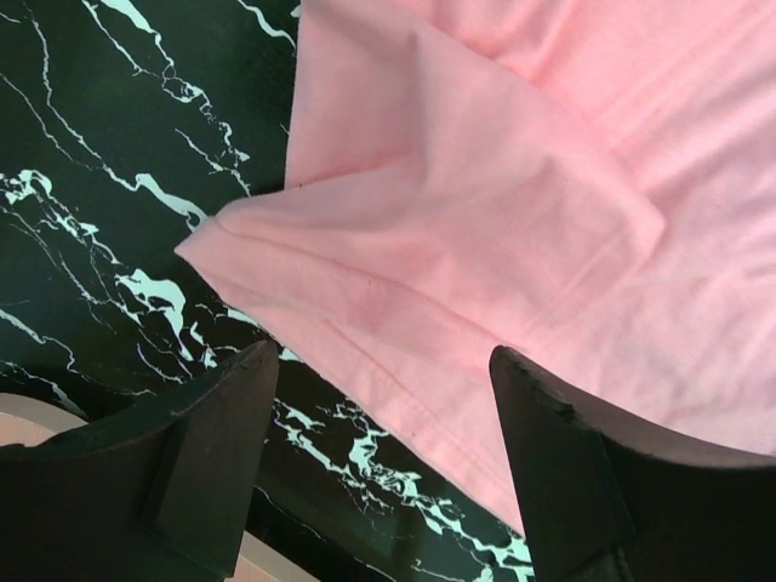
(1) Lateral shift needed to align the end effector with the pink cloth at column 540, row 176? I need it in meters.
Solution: right: 0.050 m
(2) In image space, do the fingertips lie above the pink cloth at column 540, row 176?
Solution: no
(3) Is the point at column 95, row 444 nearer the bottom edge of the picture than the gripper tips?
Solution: yes
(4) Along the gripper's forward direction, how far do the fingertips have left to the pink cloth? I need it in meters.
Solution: 0.046 m
